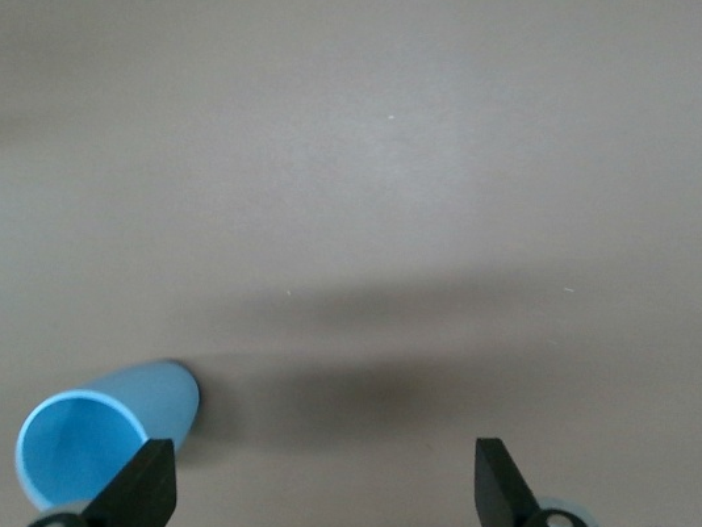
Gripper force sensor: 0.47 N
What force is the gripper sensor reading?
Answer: The gripper force sensor reads 0.47 N.
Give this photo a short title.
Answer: Blue cup on its side
Camera-to-point at (387, 75) range? Say it as you would aloud.
Answer: Thirty-five centimetres
Distance, the blue cup at (99, 435) to the point at (46, 425)? Say it as you would aloud.
Answer: Five centimetres
The blue cup at (99, 435) — depth? Say it as you would aloud.
Answer: Thirty-five centimetres
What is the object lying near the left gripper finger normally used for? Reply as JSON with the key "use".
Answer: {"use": "holding drinks"}
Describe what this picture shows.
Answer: A blue cup lies on its side on a plain grey surface, next to one of the two black fingers of a gripper.
